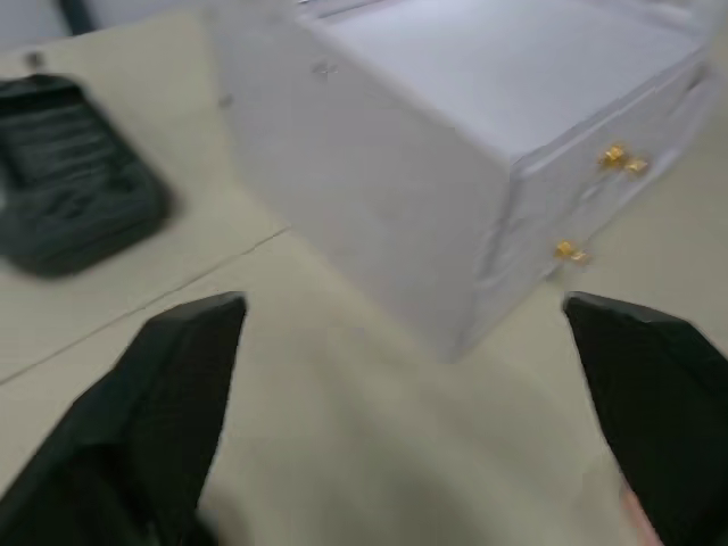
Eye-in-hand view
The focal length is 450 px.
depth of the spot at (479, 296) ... 7.3 inches
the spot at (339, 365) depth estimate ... 8.9 inches
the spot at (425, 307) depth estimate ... 8.4 inches
